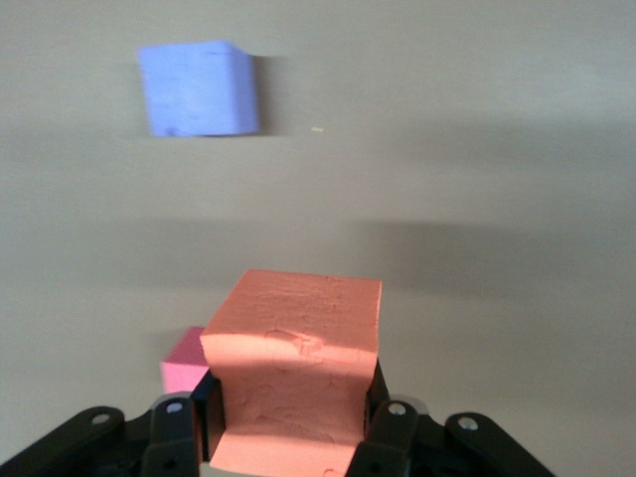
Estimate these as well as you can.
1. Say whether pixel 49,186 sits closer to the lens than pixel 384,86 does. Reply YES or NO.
NO
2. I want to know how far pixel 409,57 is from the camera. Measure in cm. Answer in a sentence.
It's roughly 29.0 cm from the lens.
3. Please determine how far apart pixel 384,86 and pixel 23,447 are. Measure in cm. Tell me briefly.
About 57.3 cm apart.
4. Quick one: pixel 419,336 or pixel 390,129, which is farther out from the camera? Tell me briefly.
Pixel 419,336, I'd say.
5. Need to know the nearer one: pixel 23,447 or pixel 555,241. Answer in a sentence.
Pixel 555,241 is closest.
